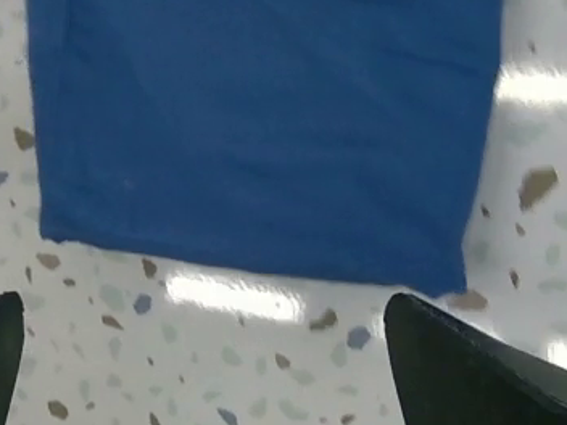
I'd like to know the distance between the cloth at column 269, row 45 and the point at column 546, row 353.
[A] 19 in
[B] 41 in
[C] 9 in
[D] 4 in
C
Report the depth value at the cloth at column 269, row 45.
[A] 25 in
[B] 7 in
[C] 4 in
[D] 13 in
D
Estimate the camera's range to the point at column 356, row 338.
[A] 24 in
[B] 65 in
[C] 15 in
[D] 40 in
C
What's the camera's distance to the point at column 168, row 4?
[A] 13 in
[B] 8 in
A
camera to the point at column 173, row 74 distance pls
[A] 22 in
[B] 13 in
B
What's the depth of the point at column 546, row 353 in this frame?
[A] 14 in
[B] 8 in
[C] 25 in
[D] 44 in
A
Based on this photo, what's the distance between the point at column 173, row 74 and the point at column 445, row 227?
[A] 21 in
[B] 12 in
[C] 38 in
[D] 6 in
D
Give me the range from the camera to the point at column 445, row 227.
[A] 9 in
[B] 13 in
B
